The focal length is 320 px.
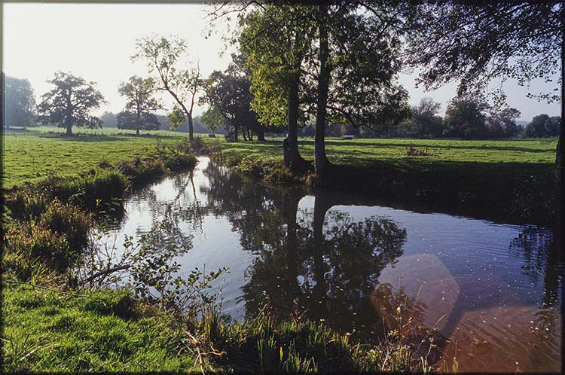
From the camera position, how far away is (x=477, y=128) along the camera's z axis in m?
68.2

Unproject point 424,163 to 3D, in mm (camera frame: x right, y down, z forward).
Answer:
(8107, -1398, 18469)

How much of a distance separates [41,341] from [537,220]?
13.5 metres

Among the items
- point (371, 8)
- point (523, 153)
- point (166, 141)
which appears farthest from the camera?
point (166, 141)

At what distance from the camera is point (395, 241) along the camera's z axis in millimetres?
9312

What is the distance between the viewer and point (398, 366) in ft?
12.2

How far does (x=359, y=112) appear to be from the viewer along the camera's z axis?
19969mm

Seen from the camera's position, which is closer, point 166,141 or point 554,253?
point 554,253

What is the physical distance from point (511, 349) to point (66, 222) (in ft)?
32.3

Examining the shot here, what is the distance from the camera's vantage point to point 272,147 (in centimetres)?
3775

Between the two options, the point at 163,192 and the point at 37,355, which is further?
the point at 163,192

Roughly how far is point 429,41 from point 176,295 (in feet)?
40.5

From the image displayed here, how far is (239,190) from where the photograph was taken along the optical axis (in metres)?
18.6

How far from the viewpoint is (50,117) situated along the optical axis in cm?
7138

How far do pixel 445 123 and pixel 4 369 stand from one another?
276 ft

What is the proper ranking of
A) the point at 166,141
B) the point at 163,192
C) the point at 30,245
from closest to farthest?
1. the point at 30,245
2. the point at 163,192
3. the point at 166,141

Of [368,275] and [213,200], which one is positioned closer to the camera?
[368,275]

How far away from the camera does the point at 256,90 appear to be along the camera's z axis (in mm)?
20891

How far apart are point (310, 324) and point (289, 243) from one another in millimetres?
4565

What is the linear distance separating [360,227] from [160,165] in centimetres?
1716

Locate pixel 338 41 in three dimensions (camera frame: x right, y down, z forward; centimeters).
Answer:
(278, -722, 1603)

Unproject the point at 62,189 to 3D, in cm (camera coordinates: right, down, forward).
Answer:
(-759, 7, 1118)

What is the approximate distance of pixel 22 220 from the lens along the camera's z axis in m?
8.45
